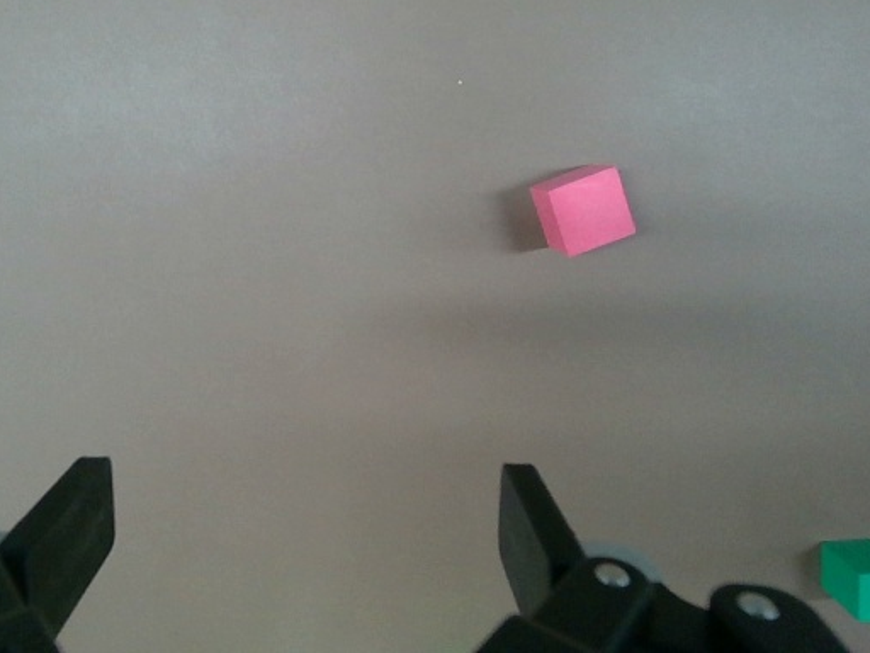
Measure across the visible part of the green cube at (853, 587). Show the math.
True size: about 6.6 cm
Opposite edges: (853, 541), (853, 614)
Apparent size = 614 - 541 = 73 px
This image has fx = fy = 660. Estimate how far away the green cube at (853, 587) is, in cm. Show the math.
Depth = focal length * true size / apparent size = 660 * 6.6 / 73 = 59.7 cm
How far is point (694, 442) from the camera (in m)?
0.635
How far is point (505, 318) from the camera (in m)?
0.623
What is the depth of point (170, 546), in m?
0.672
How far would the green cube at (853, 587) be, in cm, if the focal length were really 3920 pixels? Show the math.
Depth = focal length * true size / apparent size = 3920 * 6.6 / 73 = 354.4 cm
